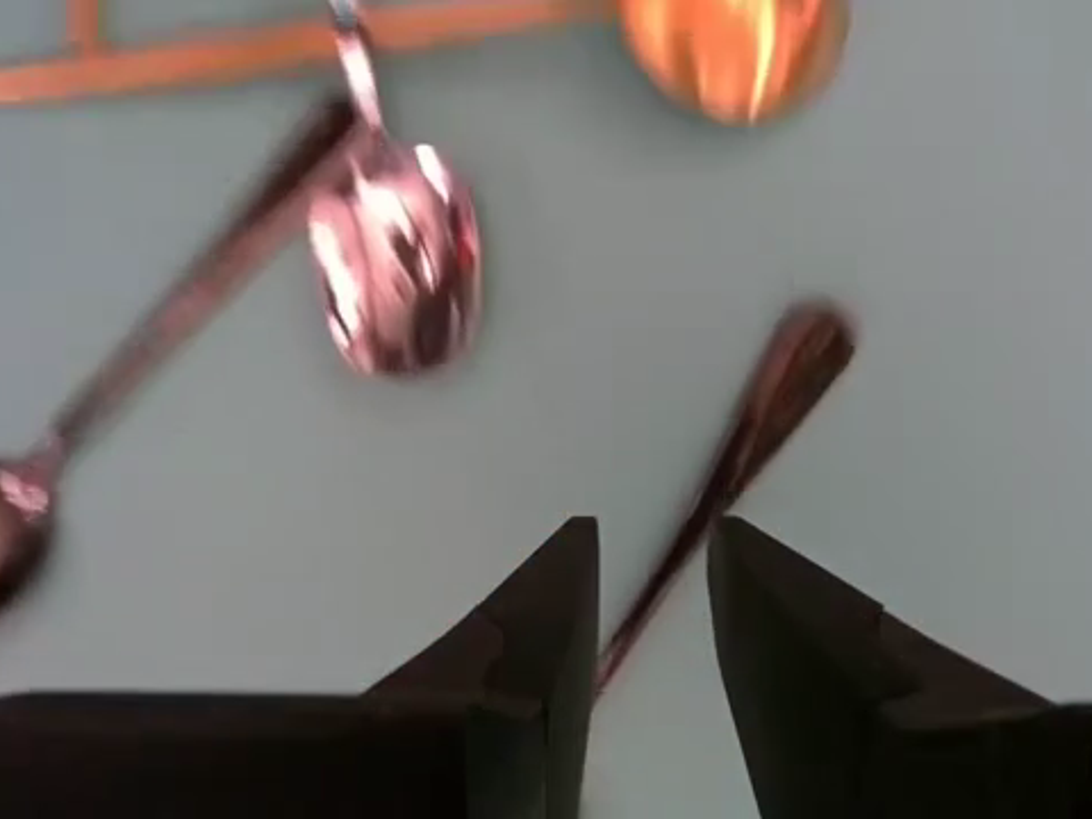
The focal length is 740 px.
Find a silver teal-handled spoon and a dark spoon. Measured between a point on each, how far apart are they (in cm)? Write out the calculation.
Silver teal-handled spoon: pixel (390, 217), depth ≈ 15.5 cm
Dark spoon: pixel (811, 344), depth ≈ 16.1 cm
Difference across the image ≈ 9.4 cm
Depth difference = 16.1 - 15.5 = 0.6 cm
Straight-line distance = √(difference across the image² + depth difference²) = √(9.4² + 0.6²) = 9.4 cm
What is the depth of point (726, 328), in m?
0.162
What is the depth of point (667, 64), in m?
0.146
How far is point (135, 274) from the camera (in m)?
0.169
